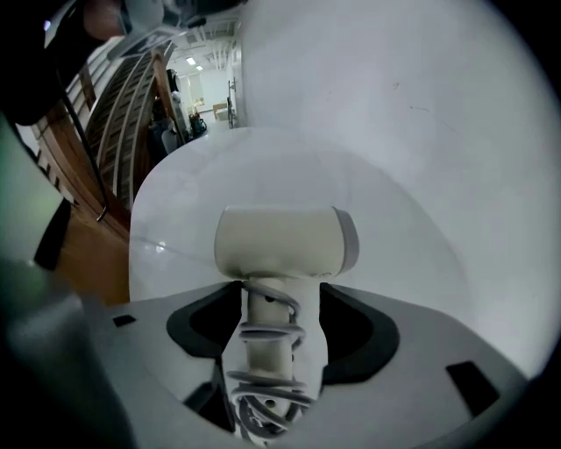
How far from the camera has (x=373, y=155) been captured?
0.299 metres

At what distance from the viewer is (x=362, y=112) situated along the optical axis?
276 millimetres

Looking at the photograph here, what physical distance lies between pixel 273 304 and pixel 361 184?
311mm

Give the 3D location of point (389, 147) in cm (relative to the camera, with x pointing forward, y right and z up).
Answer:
(25.0, 26.9, 18.5)

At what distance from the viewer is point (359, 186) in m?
0.277

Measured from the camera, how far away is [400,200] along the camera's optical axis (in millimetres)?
252

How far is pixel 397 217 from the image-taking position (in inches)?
9.17

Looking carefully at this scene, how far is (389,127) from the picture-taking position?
9.04 inches

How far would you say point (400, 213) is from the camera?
0.236 metres

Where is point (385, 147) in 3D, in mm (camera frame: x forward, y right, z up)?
(260, 264, 190)

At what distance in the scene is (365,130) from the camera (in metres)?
0.295

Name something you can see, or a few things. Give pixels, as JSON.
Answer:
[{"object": "round white table", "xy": [395, 289]}, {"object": "cream hair dryer", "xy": [280, 241]}, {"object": "wooden stair railing", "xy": [105, 131]}]
